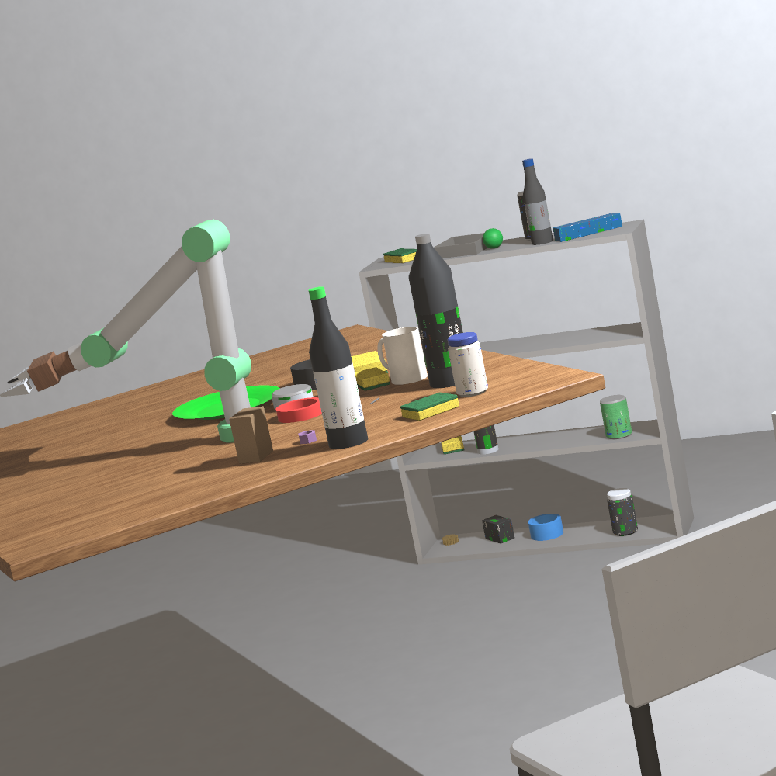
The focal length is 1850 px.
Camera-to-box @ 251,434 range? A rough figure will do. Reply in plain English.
Depth: 3.5 m.
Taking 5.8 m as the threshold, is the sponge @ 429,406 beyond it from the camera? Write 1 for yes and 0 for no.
0
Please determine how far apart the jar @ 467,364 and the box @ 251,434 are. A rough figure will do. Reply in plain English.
They're about 0.5 m apart.
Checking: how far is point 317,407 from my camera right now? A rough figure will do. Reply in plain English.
Its depth is about 3.8 m.
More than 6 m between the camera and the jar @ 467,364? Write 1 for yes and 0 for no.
0
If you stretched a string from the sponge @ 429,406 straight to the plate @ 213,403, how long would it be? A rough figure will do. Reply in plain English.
Estimated: 0.7 m.
